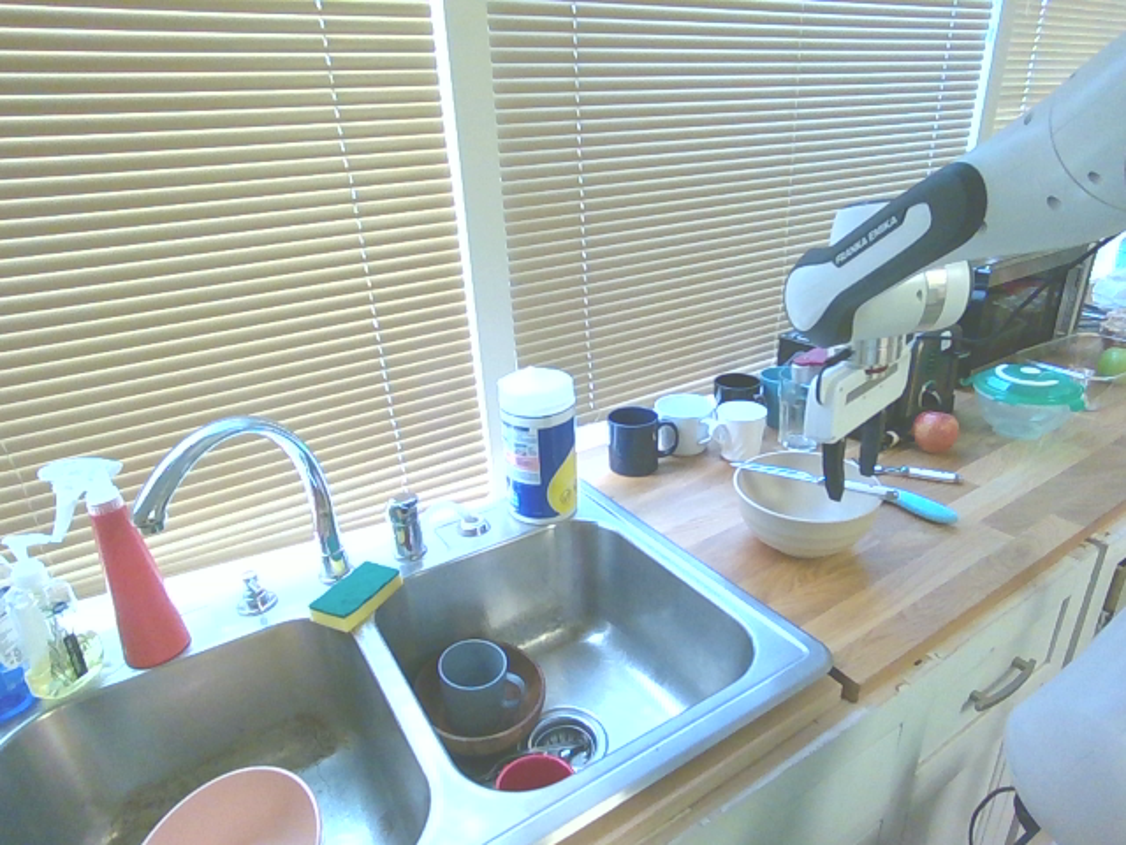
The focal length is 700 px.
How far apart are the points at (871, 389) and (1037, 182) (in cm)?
38.6
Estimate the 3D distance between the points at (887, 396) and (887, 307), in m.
0.234
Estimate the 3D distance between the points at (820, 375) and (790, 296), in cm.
11.9
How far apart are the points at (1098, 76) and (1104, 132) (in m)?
0.034
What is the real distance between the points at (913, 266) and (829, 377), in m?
0.232
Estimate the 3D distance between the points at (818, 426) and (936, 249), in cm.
28.9
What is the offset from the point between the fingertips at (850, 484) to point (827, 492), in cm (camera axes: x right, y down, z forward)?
-4.0, 0.6, -2.8
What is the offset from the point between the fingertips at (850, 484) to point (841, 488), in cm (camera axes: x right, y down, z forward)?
-2.8, 0.0, -4.3
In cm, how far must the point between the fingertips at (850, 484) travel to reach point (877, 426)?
8.0
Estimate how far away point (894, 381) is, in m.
0.869
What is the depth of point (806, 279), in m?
0.671
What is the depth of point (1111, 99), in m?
0.408
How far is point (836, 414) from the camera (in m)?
0.781
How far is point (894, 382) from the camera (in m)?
0.870
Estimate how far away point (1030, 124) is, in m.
0.472
